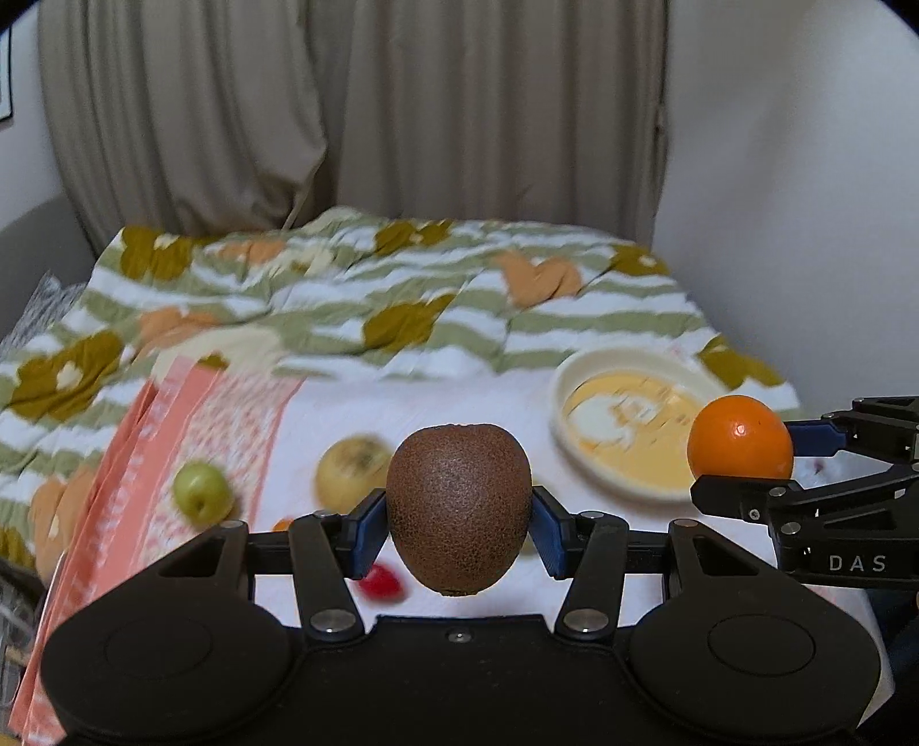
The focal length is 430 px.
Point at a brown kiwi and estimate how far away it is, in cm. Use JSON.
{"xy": [458, 482], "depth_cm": 12.9}
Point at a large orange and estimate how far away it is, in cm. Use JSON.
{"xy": [738, 436], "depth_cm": 15.8}
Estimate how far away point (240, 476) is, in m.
0.343
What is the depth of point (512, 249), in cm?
105.2
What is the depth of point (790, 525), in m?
0.103
